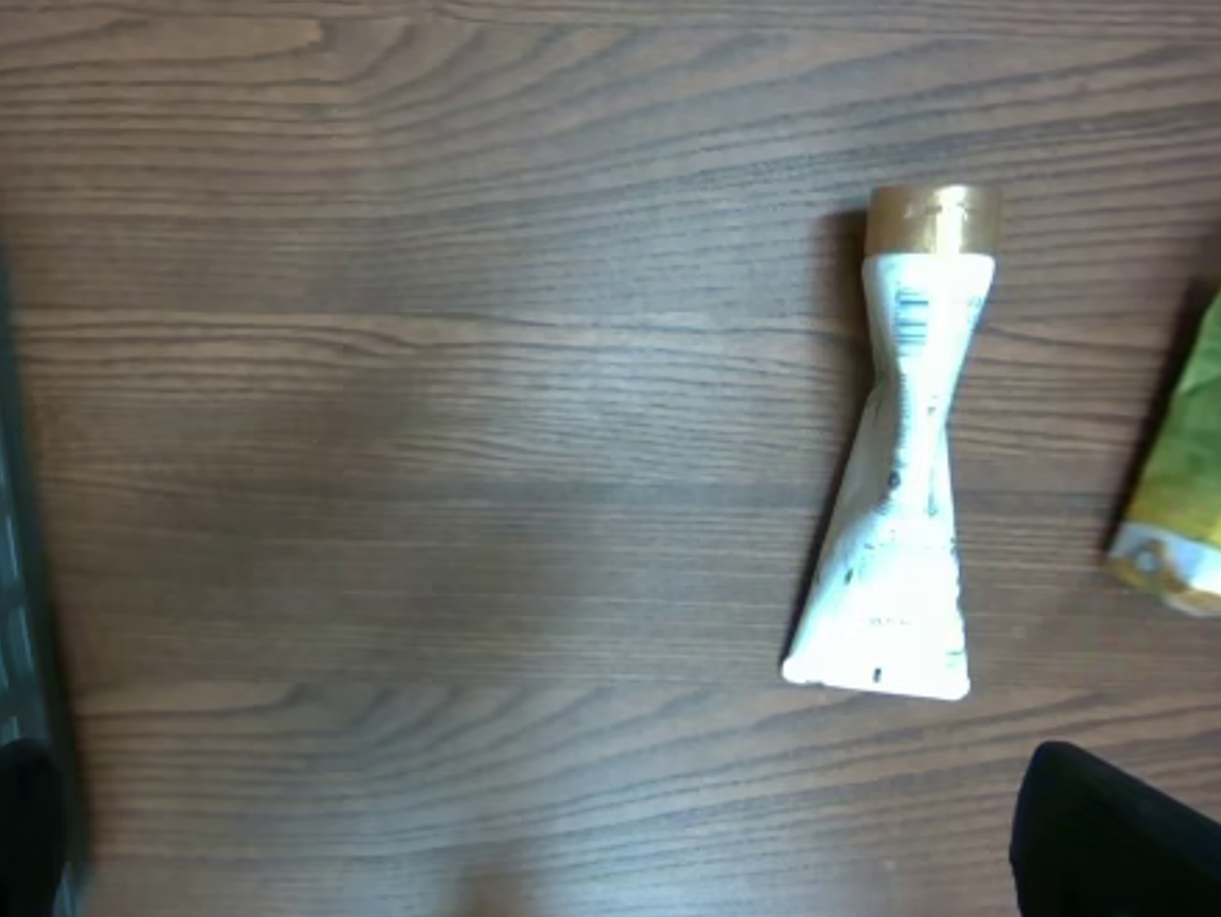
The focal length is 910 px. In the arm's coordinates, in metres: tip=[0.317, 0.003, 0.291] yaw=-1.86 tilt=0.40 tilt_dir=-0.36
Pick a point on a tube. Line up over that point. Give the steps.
Tube: at (876, 634)
Where the gripper would land: (504, 512)
Gap right in the picture ≈ 0.155 m
Gap up in the picture ≈ -0.049 m
Picture right, in the arm's axes = (cos(yaw), sin(yaw)) = (cos(-1.86), sin(-1.86)) = (-0.285, -0.958)
Picture up, in the arm's axes = (-sin(yaw), cos(yaw)) = (0.958, -0.285)
Move = gap right * picture right + gap up * picture up = 0.155 * (-0.285, -0.958) + (-0.049) * (0.958, -0.285) = (-0.091, -0.135) m
Target = tip + move = (0.317, 0.003) + (-0.091, -0.135) = (0.226, -0.132) m
Distance to move = sqrt((-0.091)^2 + (-0.135)^2) = 0.163 m
Lined up before the move (within 0.02 m)? 0.163 >= 0.02, so no
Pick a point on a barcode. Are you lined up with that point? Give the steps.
Barcode: at (907, 302)
Where the gripper would land: (504, 512)
Gap right in the picture ≈ 0.150 m
Gap up in the picture ≈ 0.084 m
Picture right, in the arm's axes = (cos(yaw), sin(yaw)) = (cos(-1.86), sin(-1.86)) = (-0.285, -0.958)
Picture up, in the arm's axes = (-sin(yaw), cos(yaw)) = (0.958, -0.285)
Move = gap right * picture right + gap up * picture up = 0.150 * (-0.285, -0.958) + 0.084 * (0.958, -0.285) = (0.038, -0.168) m
Target = tip + move = (0.317, 0.003) + (0.038, -0.168) = (0.355, -0.165) m
Distance to move = sqrt(0.038^2 + (-0.168)^2) = 0.172 m
Lined up (within 0.02 m)? 0.172 >= 0.02, so no
